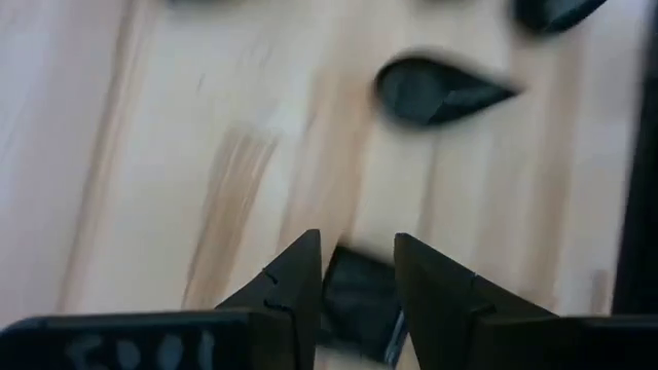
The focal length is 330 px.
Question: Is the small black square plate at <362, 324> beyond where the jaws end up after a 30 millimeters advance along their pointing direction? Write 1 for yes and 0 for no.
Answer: 1

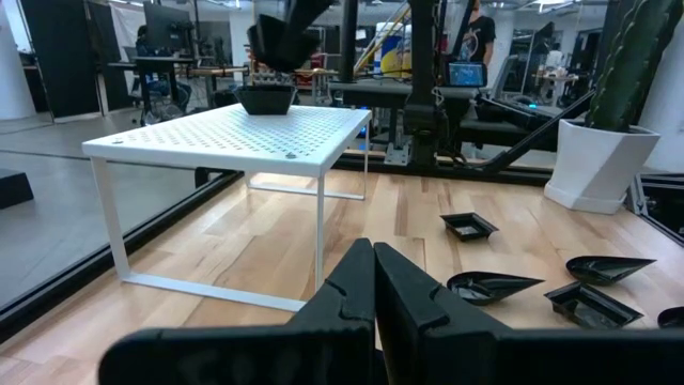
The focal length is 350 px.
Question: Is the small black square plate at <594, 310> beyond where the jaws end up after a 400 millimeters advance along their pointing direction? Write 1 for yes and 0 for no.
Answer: 0

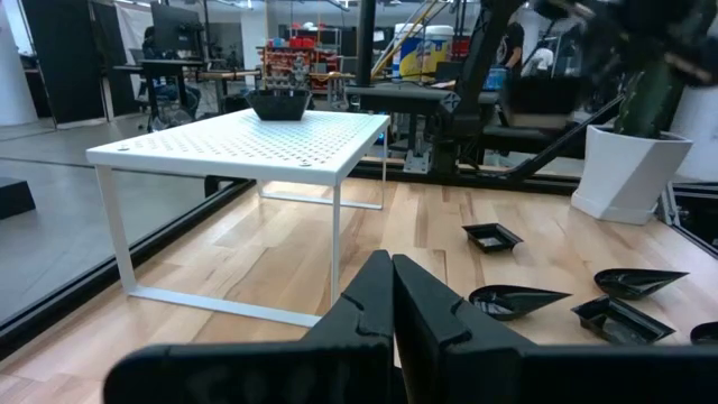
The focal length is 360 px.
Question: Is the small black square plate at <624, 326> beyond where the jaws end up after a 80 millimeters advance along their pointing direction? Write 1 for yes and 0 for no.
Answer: 1

